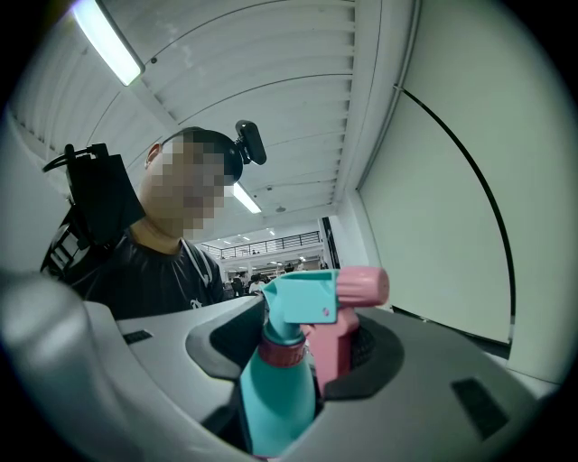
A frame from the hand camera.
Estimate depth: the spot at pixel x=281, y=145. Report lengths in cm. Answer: 165.3 centimeters.
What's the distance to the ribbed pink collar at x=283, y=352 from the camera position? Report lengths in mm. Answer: 68 millimeters.
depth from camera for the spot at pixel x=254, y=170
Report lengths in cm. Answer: 199.9 centimeters.
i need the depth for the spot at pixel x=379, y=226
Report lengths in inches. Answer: 72.3 inches.
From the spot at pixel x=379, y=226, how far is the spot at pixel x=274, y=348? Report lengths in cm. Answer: 222.2 centimeters.
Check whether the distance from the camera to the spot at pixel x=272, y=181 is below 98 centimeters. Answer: No.
